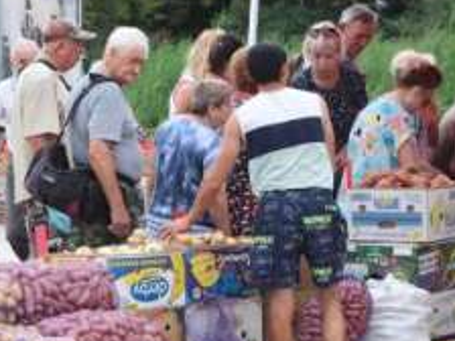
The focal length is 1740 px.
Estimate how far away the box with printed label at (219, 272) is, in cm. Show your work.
Edge pixels: (187, 277), (250, 277)
Physical span ~ 30.6 cm
Span in pixels = 250 - 187 = 63 px
Distance = focal length * physical span / span in pixels = 1740 * 30.6 / 63 = 845.1 cm
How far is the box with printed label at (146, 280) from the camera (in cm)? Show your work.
Edge pixels: (106, 265), (184, 265)
Physical span ~ 36.8 cm
Span in pixels = 184 - 106 = 78 px
Distance = focal length * physical span / span in pixels = 1740 * 36.8 / 78 = 820.9 cm
